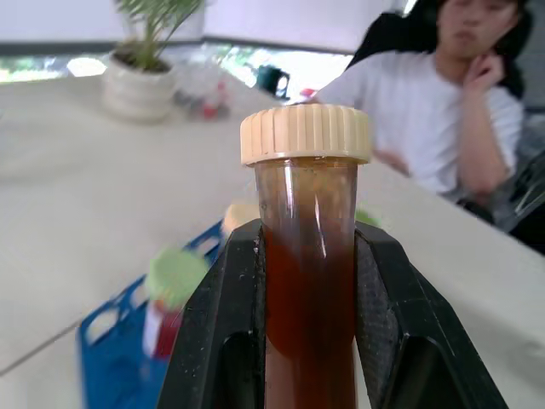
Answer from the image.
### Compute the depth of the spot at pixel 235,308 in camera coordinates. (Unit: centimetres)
6.0 cm.

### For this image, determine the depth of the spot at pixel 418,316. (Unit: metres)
0.060 m.

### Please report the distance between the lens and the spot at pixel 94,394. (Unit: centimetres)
21.2 cm.

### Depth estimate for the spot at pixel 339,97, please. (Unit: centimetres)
101.3 cm.

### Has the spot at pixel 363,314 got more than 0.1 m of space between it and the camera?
Nope.

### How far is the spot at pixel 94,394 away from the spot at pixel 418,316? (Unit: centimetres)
23.0 cm.

